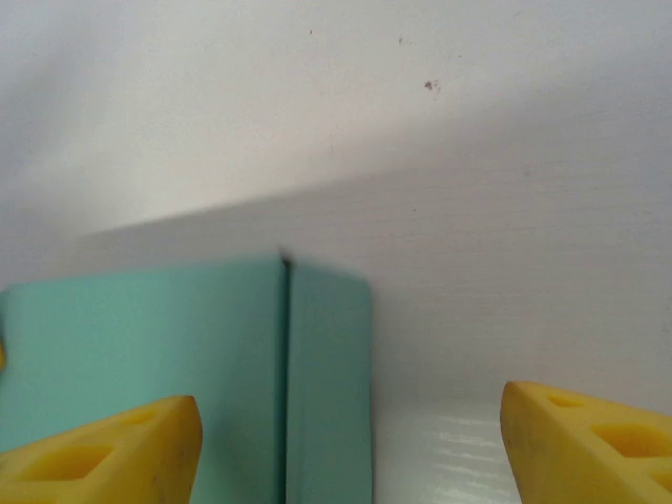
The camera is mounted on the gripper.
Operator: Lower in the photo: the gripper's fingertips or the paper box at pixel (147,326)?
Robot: The gripper's fingertips.
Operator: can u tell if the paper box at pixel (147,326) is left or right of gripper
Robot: Left.
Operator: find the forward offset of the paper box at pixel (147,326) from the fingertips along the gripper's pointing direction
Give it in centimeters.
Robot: ~2.5 cm.
